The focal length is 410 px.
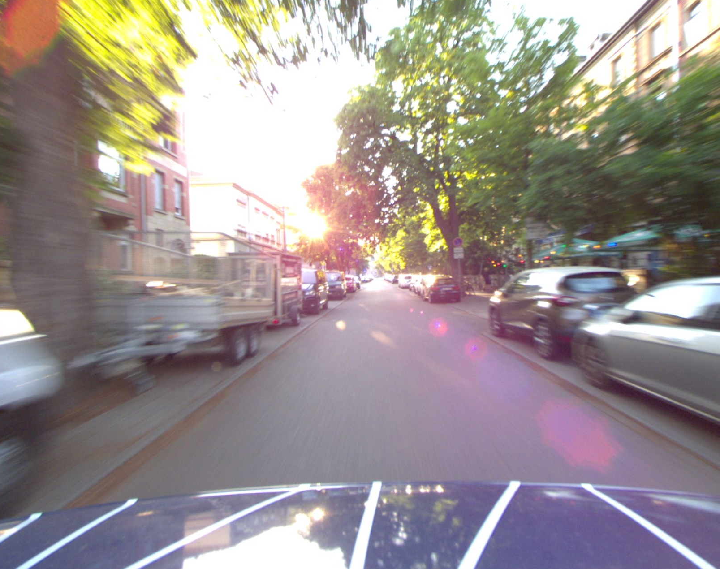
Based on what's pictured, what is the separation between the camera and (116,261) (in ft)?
20.2

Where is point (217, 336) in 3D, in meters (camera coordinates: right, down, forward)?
(-2.08, 0.77, 6.14)

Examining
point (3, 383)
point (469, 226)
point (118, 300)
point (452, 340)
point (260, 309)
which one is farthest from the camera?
point (469, 226)

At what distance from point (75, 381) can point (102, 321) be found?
4.29ft

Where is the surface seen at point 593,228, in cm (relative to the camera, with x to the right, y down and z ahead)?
(643, -153, 1087)

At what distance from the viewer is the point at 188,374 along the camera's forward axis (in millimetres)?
7256

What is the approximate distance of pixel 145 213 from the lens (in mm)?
21795

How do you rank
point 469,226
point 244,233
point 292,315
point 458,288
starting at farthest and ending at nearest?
point 244,233
point 469,226
point 458,288
point 292,315

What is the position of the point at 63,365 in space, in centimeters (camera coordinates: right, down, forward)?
(-332, 91, 476)

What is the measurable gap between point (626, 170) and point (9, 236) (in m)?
12.1

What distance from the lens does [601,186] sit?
9.67 metres

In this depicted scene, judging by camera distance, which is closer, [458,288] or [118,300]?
[118,300]

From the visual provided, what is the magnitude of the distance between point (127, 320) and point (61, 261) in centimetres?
152

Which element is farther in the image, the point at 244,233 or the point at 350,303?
the point at 244,233

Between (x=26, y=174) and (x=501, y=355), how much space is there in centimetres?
778

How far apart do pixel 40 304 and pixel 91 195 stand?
81.7 inches

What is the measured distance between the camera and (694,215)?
9241 mm

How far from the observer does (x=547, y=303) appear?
22.1 feet

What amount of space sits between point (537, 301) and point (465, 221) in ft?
65.9

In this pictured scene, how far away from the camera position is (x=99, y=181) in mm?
5786

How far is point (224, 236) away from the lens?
1374 inches

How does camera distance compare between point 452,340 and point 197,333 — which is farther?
point 452,340

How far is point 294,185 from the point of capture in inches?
1369
